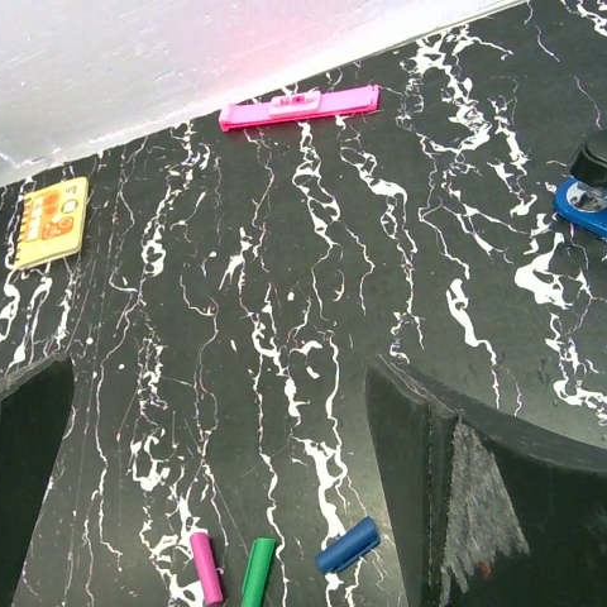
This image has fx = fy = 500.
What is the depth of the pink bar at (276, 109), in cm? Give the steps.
True size ≈ 16.0 cm
Edges: (218, 118), (379, 95)
Size in pixels = √((379 - 218)² + (118 - 95)²) = 163 px
Distance from the camera = focal length · true size / size in pixels = 500 · 16.0 / 163 = 49.1 cm
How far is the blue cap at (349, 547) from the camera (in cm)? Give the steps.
True size ≈ 4.0 cm
Edges: (319, 570), (374, 529)
Size in pixels = √((374 - 319)² + (570 - 529)²) = 69 px
Distance from the camera = focal length · true size / size in pixels = 500 · 4.0 / 69 = 29.0 cm
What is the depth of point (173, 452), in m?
0.37
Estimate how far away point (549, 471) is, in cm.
6.3
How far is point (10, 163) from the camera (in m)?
0.62
